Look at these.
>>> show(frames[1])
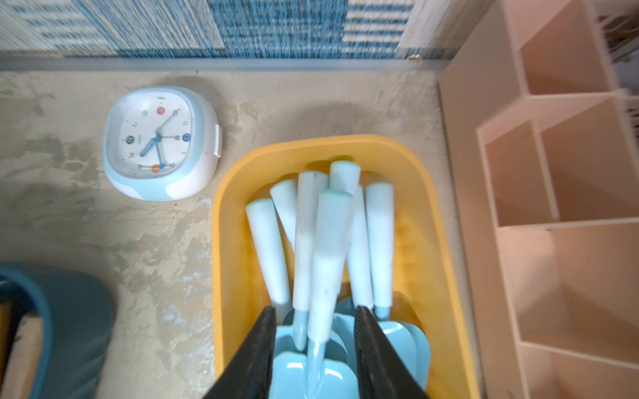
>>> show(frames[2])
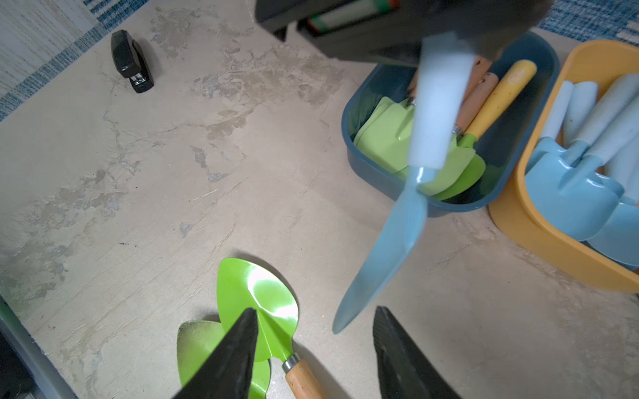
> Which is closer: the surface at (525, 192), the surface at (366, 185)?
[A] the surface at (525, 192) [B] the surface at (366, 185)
A
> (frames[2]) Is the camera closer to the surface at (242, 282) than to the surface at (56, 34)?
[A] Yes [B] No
A
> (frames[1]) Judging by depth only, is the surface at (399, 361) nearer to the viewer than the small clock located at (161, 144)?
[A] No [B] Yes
B
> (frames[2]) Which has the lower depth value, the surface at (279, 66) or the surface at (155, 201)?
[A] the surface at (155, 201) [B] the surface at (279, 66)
A
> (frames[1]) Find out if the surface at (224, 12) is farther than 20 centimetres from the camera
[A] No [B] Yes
B
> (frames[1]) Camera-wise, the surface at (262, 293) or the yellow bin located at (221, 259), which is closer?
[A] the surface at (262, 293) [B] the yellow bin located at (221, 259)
B
